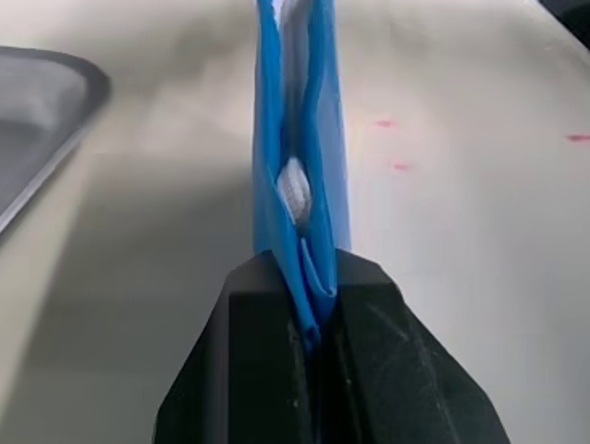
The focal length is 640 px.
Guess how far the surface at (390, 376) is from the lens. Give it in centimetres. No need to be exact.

around 7 cm

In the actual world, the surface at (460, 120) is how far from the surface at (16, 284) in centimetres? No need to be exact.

around 20 cm

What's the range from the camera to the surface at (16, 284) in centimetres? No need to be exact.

around 19 cm

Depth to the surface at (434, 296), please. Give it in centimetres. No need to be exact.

around 20 cm

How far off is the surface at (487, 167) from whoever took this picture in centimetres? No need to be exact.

around 27 cm

